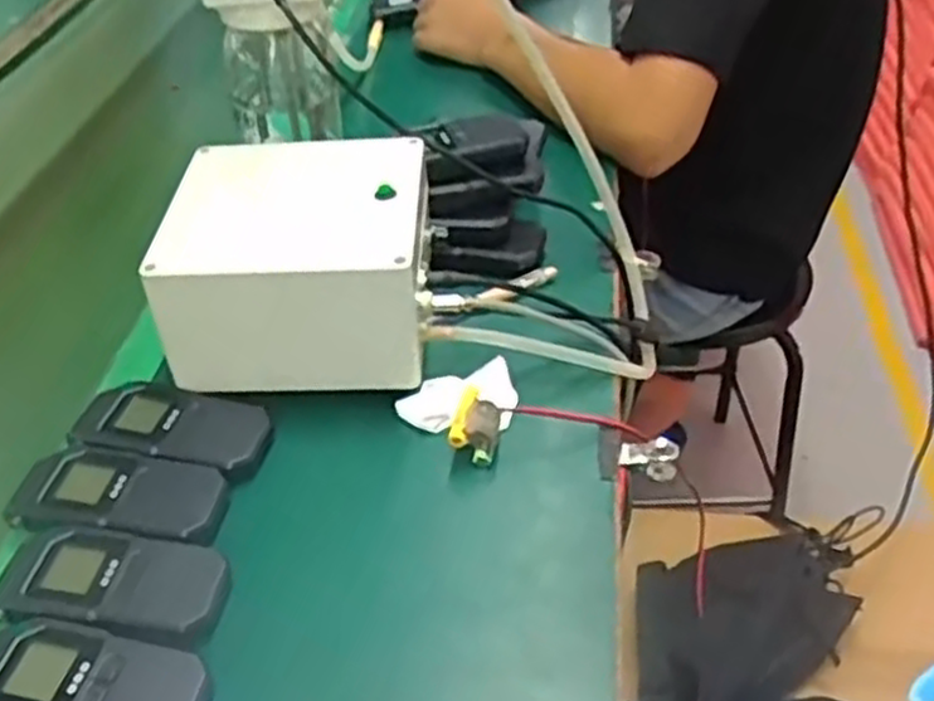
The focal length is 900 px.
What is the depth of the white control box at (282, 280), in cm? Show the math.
Edges: (139, 266), (426, 266)
Actual size ≈ 18.9 cm
Apparent size = 426 - 139 = 287 px
Distance from the camera = focal length * actual size / apparent size = 900 * 18.9 / 287 = 59.3 cm
